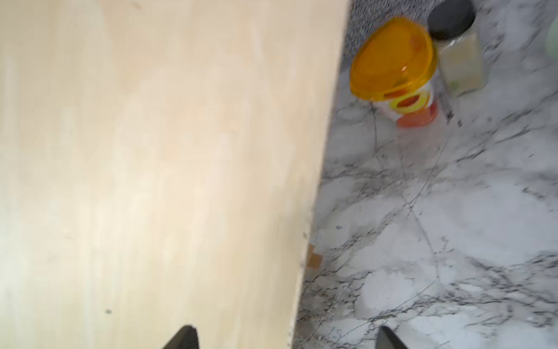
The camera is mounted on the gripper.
[request] Can you see an orange lid? Reply YES or NO.
[reply] YES
[request] Is pixel (149, 295) at less than 30cm from the camera? Reply YES or NO.
[reply] YES
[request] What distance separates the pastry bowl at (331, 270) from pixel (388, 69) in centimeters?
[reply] I'd need a view that shows the pastry bowl, and this one doesn't.
[request] Find the distance between the black lid and the camera. Measure in centimeters.
[reply] About 28.7cm from the camera.
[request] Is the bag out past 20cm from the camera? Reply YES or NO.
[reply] I can't see the bag here.
